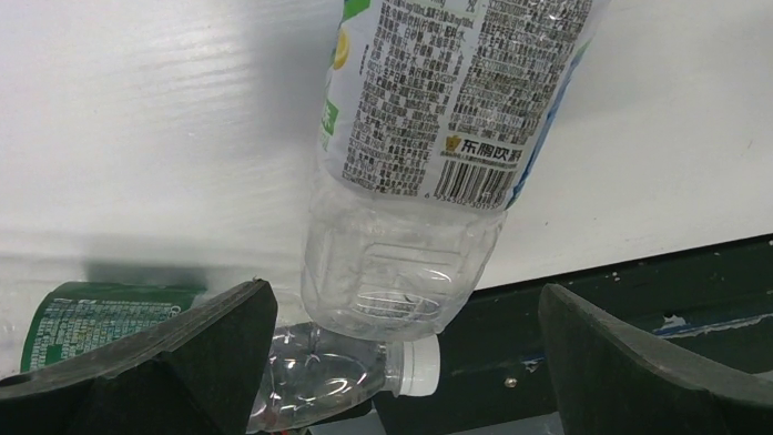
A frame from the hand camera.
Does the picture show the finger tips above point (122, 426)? Yes
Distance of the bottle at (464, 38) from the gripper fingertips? Approx. 7.6 centimeters
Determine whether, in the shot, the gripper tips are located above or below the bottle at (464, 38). Below
